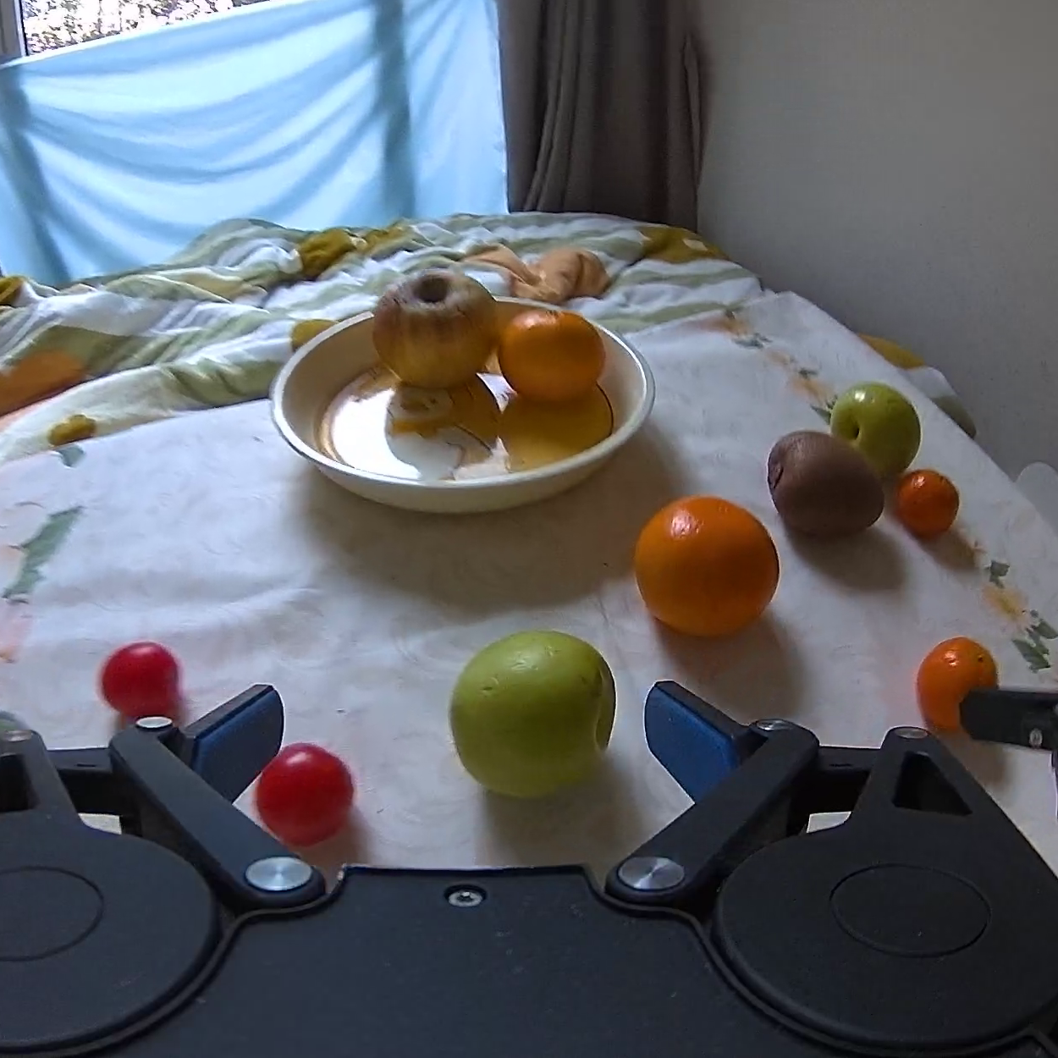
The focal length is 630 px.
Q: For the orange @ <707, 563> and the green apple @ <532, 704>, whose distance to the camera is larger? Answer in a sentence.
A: The farther one is the orange.
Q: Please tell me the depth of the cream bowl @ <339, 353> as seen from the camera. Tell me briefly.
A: 36.3 centimetres, roughly.
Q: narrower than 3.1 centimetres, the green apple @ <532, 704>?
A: No
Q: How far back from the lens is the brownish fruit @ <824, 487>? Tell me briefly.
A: 25.2 centimetres, roughly.
